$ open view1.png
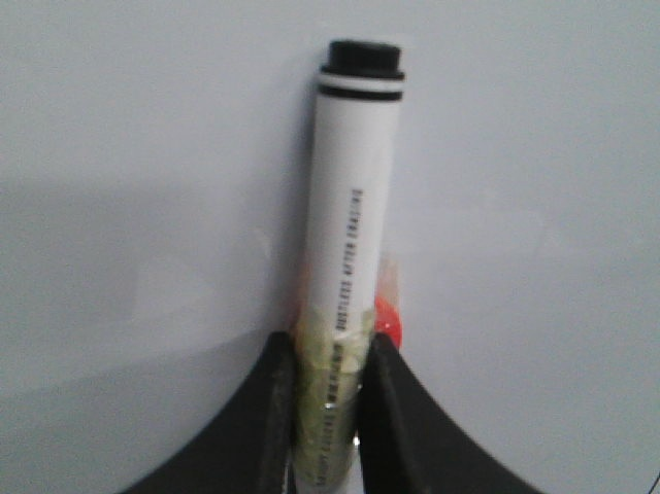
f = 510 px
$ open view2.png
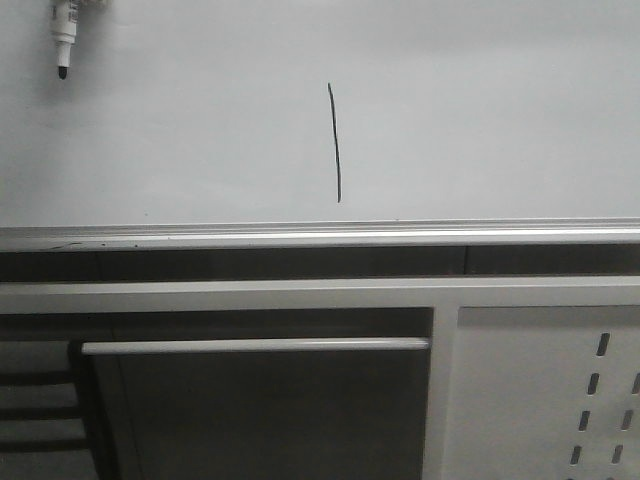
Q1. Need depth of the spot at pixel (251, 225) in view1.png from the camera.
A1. Its depth is about 10.7 cm.

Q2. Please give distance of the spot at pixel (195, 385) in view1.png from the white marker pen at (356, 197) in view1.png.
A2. Around 6.3 cm.

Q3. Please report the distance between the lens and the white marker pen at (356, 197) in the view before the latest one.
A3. About 9.5 cm.

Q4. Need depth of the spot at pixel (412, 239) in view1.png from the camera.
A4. Looks like 11.5 cm.

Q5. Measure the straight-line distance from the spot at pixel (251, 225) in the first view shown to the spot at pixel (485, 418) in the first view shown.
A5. I'd say 9.8 cm.

